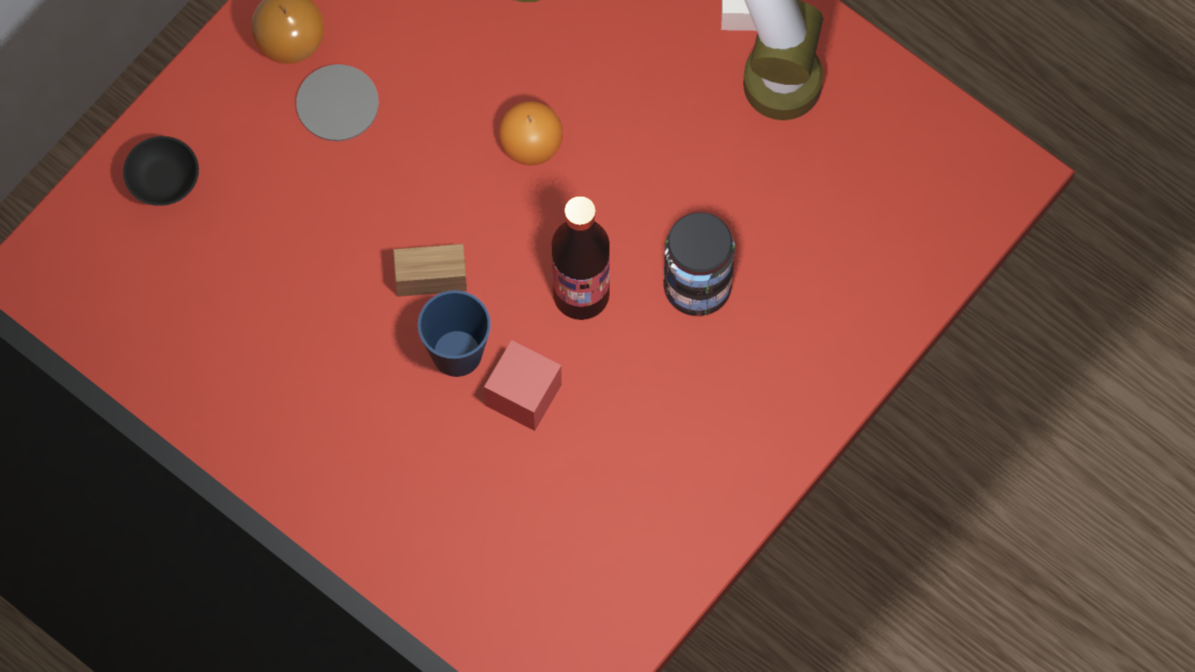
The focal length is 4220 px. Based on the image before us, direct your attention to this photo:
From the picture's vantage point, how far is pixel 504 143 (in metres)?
4.479

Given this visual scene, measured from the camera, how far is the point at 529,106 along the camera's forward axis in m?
4.477

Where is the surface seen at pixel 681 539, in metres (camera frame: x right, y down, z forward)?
(0.087, 0.211, 4.368)

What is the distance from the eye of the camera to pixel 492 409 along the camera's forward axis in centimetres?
441.8

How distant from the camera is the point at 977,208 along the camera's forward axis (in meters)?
4.498

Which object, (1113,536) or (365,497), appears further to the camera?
(1113,536)

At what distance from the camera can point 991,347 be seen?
16.900 ft

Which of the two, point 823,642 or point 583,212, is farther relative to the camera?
point 823,642

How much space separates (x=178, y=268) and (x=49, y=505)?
0.311m

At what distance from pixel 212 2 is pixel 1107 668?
1.397 metres

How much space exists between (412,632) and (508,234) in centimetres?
45.1

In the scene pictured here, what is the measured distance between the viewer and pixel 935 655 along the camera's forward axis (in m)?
5.013

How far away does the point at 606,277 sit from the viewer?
4383 millimetres

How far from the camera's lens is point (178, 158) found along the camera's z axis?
4512 millimetres

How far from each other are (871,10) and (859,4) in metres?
0.018

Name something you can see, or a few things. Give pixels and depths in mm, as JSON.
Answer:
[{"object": "bottle", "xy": [581, 262], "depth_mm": 4314}, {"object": "block", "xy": [429, 270], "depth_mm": 4425}]

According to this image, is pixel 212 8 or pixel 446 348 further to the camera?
pixel 212 8

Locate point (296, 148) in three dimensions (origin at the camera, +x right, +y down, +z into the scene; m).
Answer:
(-0.323, -0.201, 4.524)
